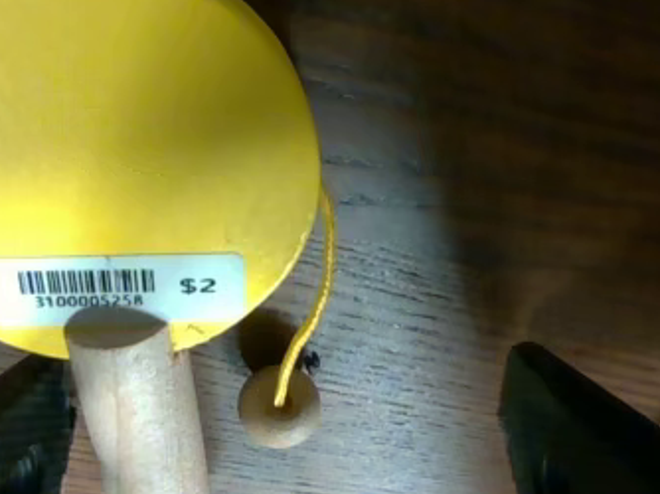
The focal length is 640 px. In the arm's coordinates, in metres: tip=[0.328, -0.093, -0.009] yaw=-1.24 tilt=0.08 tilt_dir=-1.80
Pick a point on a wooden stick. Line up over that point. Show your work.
Wooden stick: at (135, 378)
Where the gripper would land: (286, 380)
Gap right in the picture ~ -0.019 m
Gap up in the picture ~ 0.016 m
Picture right, in the arm's axes = (cos(yaw), sin(yaw)) = (cos(-1.24), sin(-1.24)) = (0.325, -0.946)
Picture up, in the arm's axes = (-sin(yaw), cos(yaw)) = (0.946, 0.325)
Move = gap right * picture right + gap up * picture up = -0.019 * (0.325, -0.946) + 0.016 * (0.946, 0.325) = (0.009, 0.023) m
Target = tip + move = (0.328, -0.093) + (0.009, 0.023) = (0.337, -0.070) m
Distance to move = sqrt(0.009**2 + 0.023**2) = 0.025 m
Lined up to begin with (within 0.02 m)? 0.025 >= 0.02, so no
